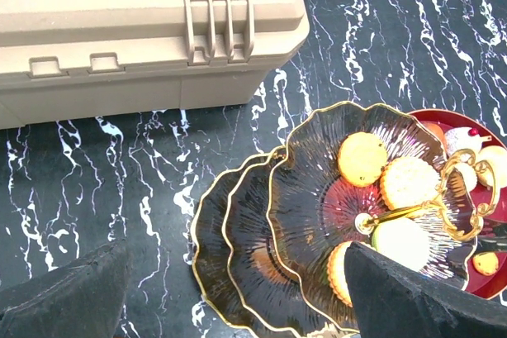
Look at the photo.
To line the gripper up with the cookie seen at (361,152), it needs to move 9.3 cm right.
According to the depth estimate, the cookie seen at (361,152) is 27.2 cm from the camera.
